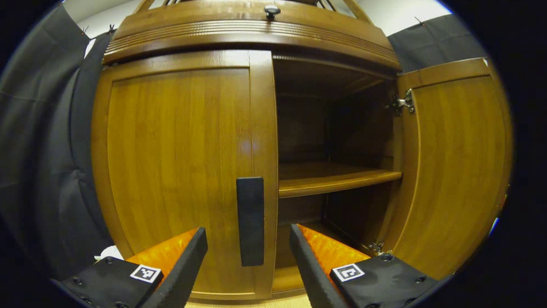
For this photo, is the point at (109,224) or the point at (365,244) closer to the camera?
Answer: Should be the point at (109,224).
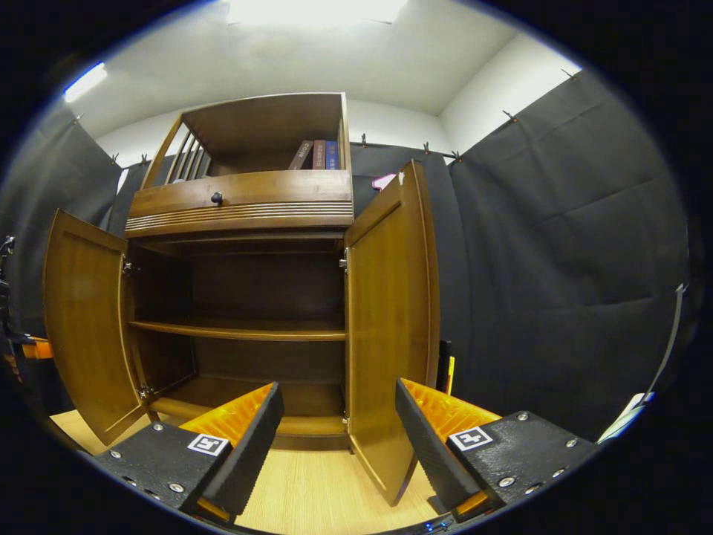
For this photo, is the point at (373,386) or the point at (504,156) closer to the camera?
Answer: Should be the point at (373,386).
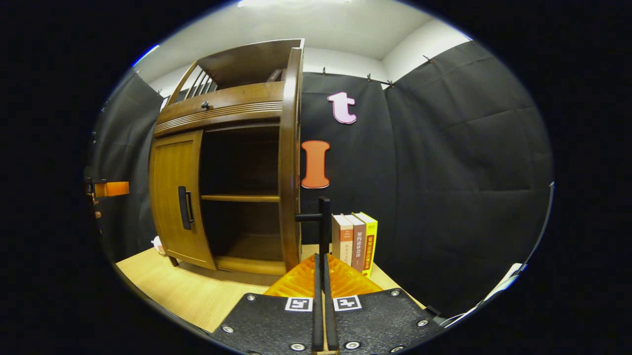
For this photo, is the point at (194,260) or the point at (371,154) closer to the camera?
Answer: Should be the point at (194,260).
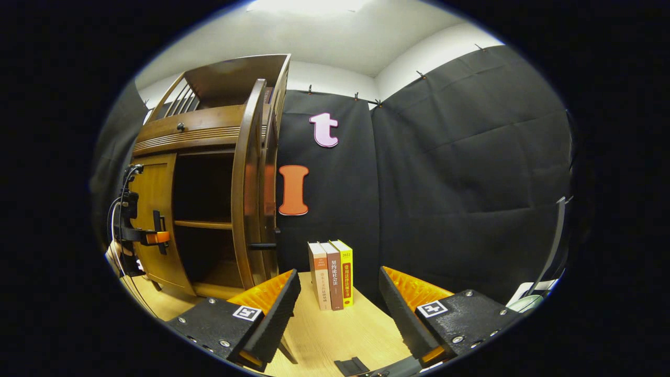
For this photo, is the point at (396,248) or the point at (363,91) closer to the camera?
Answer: Should be the point at (396,248).
